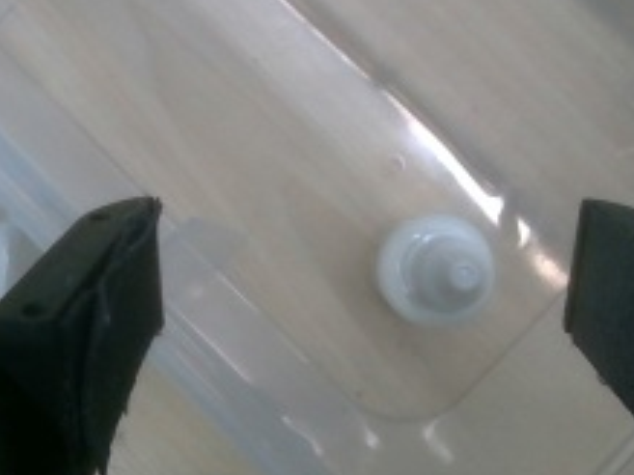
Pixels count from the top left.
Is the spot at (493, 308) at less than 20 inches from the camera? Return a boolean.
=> True
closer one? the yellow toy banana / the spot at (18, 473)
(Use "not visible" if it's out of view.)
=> not visible
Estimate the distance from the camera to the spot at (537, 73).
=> 8.7 inches.
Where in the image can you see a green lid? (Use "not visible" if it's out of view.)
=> not visible
